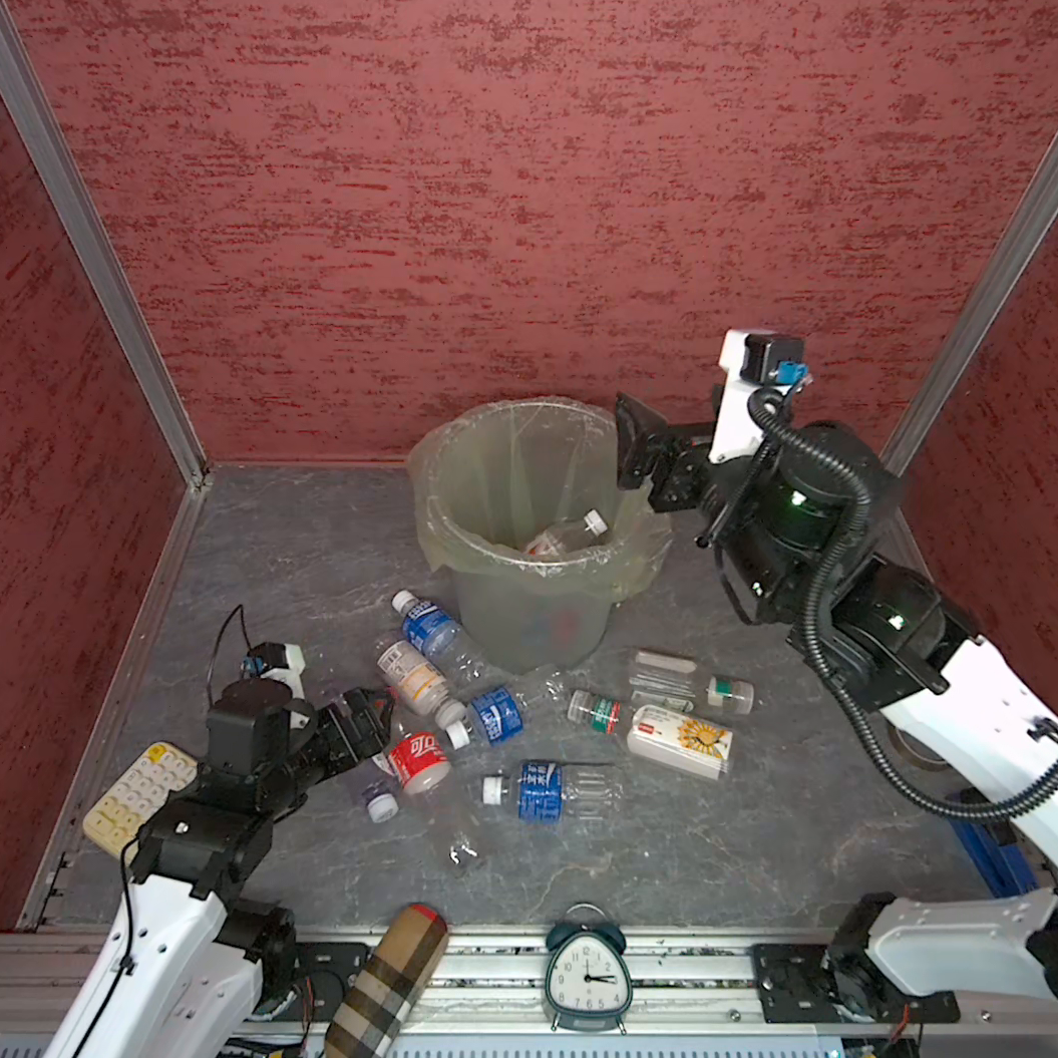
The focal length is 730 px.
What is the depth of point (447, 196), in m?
0.90
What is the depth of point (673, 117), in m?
0.83
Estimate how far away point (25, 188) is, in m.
0.85
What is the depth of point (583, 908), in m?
0.79
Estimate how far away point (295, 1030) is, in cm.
72.7
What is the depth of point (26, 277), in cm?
84.7
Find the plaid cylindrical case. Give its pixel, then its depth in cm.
(375, 1006), 71.3 cm
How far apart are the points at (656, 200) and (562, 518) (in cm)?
43.2
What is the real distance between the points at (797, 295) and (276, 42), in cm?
71.4
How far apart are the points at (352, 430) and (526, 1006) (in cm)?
85.9
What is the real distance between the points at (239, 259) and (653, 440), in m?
0.72
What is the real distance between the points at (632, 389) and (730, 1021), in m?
0.83
